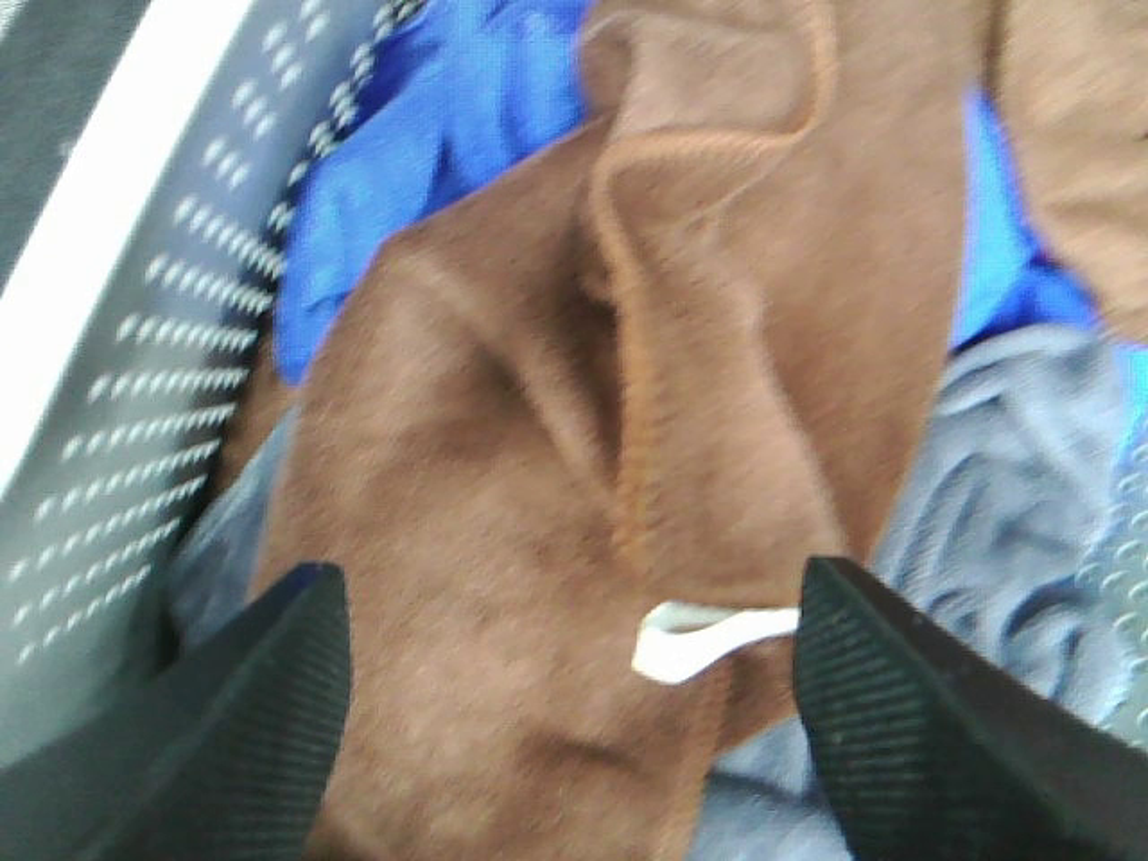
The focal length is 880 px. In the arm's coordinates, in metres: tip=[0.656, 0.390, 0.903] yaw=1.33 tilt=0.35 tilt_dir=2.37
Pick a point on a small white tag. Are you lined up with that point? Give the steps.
Small white tag: pixel (684, 637)
Where the gripper would land: (509, 523)
Gap right in the picture ≈ 0.031 m
Gap up in the picture ≈ -0.017 m
Picture right, in the arm's axes = (cos(yaw), sin(yaw)) = (cos(1.33), sin(1.33)) = (0.238, 0.971)
Picture up, in the arm's axes = (-sin(yaw), cos(yaw)) = (-0.971, 0.238)
Move = gap right * picture right + gap up * picture up = 0.031 * (0.238, 0.971) + (-0.017) * (-0.971, 0.238) = (0.024, 0.026) m
Target = tip + move = (0.656, 0.390) + (0.024, 0.026) = (0.680, 0.416) m
Length of the move = sqrt(0.024^2 + 0.026^2) = 0.035 m
Lined up (within 0.02 m)? 0.035 >= 0.02, so no
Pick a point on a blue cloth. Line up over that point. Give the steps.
Blue cloth: pixel (472, 90)
Where the gripper would land: (509, 523)
Gap right in the picture ≈ -0.005 m
Gap up in the picture ≈ 0.096 m
Picture right, in the arm's axes = (cos(yaw), sin(yaw)) = (cos(1.33), sin(1.33)) = (0.238, 0.971)
Picture up, in the arm's axes = (-sin(yaw), cos(yaw)) = (-0.971, 0.238)
Move = gap right * picture right + gap up * picture up = -0.005 * (0.238, 0.971) + 0.096 * (-0.971, 0.238) = (-0.094, 0.018) m
Target = tip + move = (0.656, 0.390) + (-0.094, 0.018) = (0.562, 0.408) m
Length of the move = sqrt((-0.094)^2 + 0.018^2) = 0.096 m
Lined up before the move (within 0.02 m)? 0.096 >= 0.02, so no
